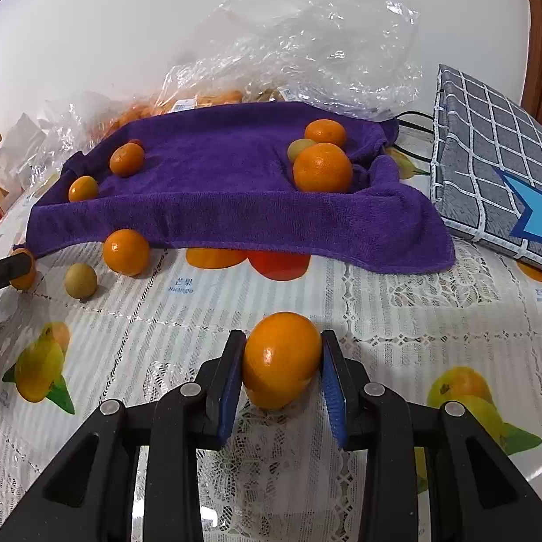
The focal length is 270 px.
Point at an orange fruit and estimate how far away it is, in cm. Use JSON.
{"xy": [282, 348], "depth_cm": 9.9}
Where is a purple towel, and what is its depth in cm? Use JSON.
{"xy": [214, 183], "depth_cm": 22.2}
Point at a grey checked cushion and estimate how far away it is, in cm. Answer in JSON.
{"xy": [483, 133], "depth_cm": 21.5}
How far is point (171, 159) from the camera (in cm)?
26.6
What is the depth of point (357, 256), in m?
0.15
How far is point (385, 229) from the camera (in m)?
0.14
